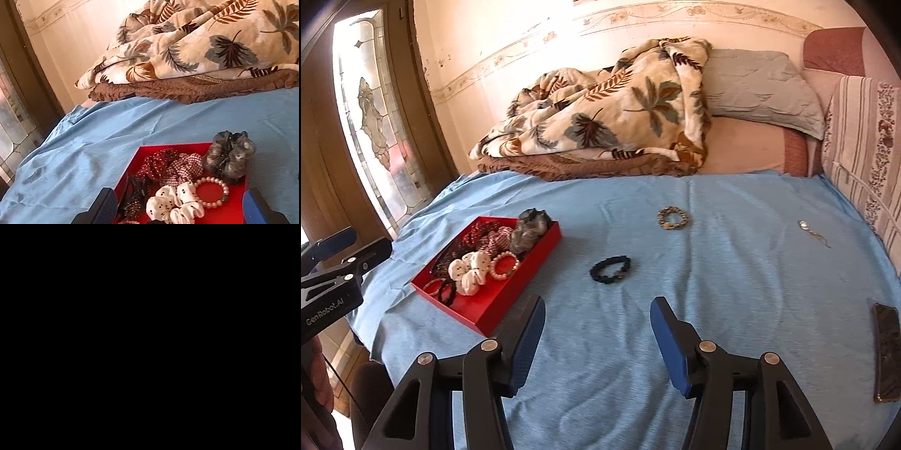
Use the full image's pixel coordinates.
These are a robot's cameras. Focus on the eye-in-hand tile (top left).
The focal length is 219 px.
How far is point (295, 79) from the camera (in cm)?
58.2
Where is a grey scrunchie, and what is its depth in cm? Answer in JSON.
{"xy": [230, 156], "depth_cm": 33.9}
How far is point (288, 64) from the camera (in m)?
0.571
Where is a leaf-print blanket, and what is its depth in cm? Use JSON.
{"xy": [218, 30], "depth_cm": 57.0}
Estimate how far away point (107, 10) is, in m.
0.900
